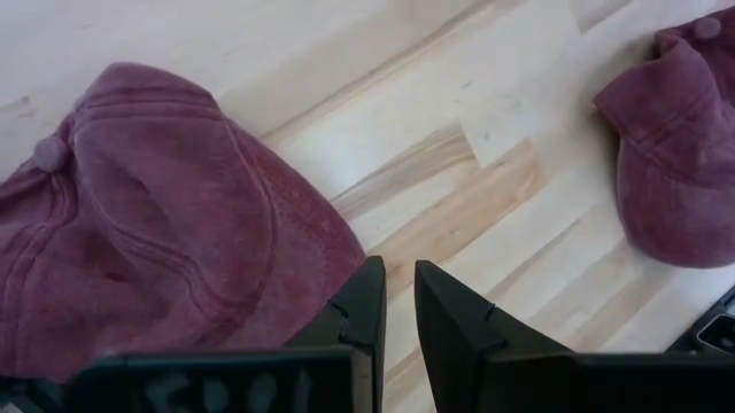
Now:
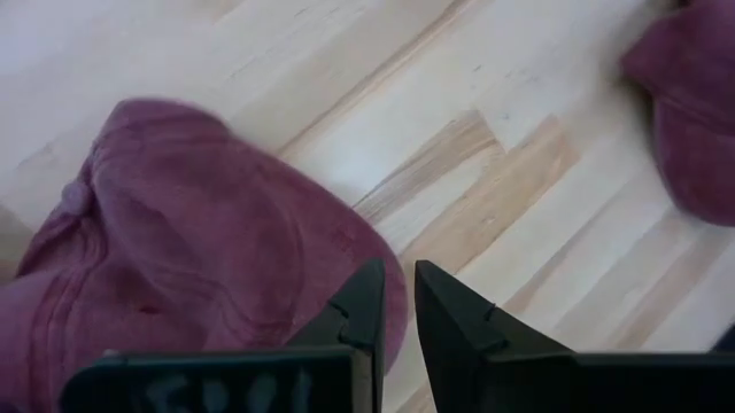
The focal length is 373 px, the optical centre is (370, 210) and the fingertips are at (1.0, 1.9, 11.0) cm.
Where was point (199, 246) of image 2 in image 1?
[175, 219]
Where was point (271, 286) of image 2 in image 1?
[241, 267]
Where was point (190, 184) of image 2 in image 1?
[174, 156]
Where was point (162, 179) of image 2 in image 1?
[147, 147]
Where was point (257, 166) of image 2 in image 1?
[243, 148]
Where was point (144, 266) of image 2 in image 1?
[113, 232]
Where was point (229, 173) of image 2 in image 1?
[214, 151]
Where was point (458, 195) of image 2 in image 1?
[431, 203]
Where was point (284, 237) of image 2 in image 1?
[260, 221]
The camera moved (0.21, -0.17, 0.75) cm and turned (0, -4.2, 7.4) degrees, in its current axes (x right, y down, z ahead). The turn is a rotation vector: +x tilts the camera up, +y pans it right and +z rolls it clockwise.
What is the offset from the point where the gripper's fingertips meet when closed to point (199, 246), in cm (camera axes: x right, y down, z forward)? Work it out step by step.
In image 1: (175, 219)
Lens distortion: small
With the camera's turn undone = (175, 219) rotated by (0, 4.2, -7.4) degrees = (211, 241)
Shift in x = 211 - 199 = 12 px
Pixels from centre = 211 - 370 = -159 px
Depth = (focal length × move right - pixels from centre × move ahead) / shift = (373 × 0.21 - (-159) × 0.75) / 12 = (78.33 - (-119.25)) / 12 = 197.58 / 12 = 16.5 cm
Right of the camera = (x - centre x) × depth / focal length = (199 - 370) × 16.5 / 373 = -7.6 cm
Down from the camera = (y - centre y) × depth / focal length = (246 - 210) × 16.5 / 373 = 1.6 cm
Offset = (right, down, depth) - fingertips = (-7.6, 1.6, 16.5) - (1.0, 1.9, 11.0) = (-8.6, -0.3, 5.5) cm
Would closing now pinch that exact spot? no
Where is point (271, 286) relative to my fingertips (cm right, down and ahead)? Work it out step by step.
In image 1: (241, 267)
Lens distortion: small
With the camera's turn undone = (241, 267) rotated by (0, 4.2, -7.4) degrees = (279, 280)
Shift in x = 279 - 271 = 8 px, too small to triangulate
Depth ≈ 17.9 cm
Right of the camera = (x - centre x) × depth / focal length = (271 - 370) × 17.9 / 373 = -4.8 cm
Down from the camera = (y - centre y) × depth / focal length = (286 - 210) × 17.9 / 373 = 3.6 cm
Offset = (right, down, depth) - fingertips = (-4.8, 3.6, 17.9) - (1.0, 1.9, 11.0) = (-5.8, 1.7, 6.9) cm
Would closing now pinch that exact spot? no
